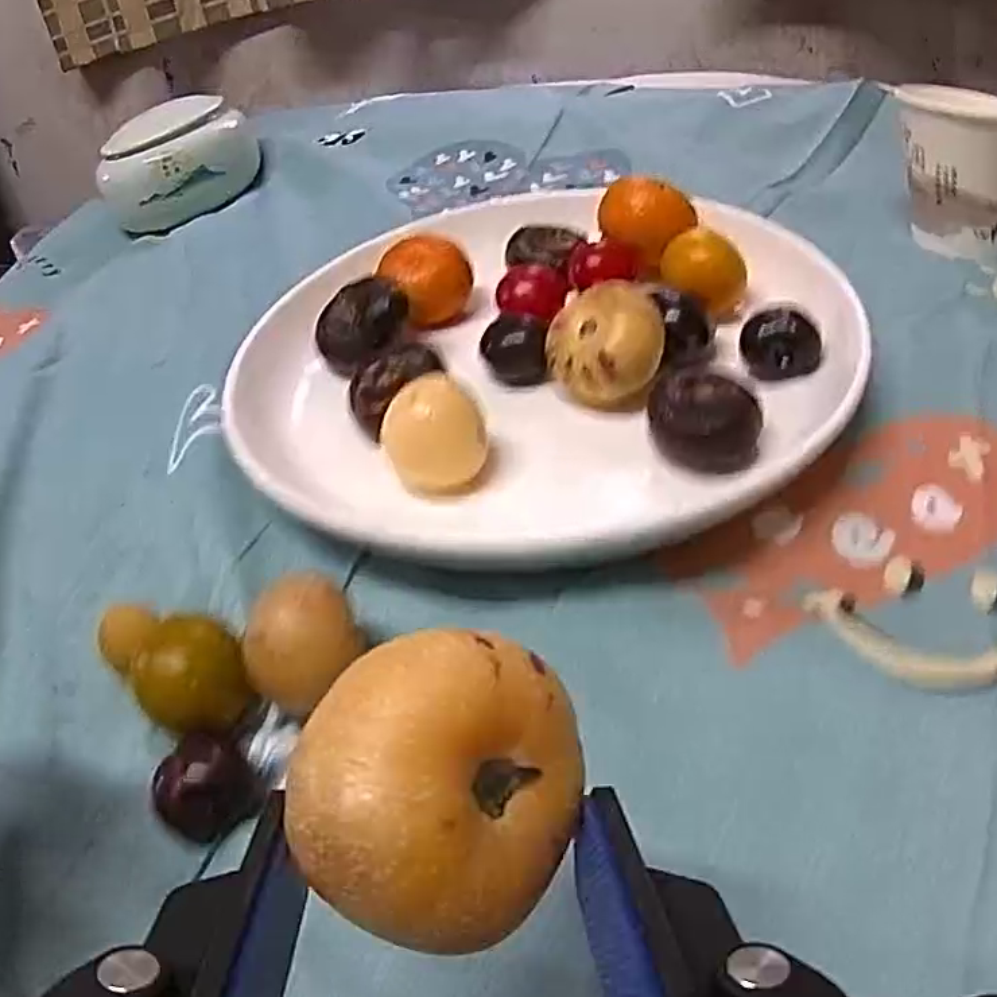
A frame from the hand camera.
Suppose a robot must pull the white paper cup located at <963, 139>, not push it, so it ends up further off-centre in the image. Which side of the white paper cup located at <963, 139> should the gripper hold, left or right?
right
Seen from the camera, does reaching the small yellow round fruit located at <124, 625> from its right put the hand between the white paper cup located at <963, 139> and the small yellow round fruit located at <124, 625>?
yes
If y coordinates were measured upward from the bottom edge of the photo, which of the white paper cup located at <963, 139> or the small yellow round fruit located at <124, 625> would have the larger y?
the white paper cup
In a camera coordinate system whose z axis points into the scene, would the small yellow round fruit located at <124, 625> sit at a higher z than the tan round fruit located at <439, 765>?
yes
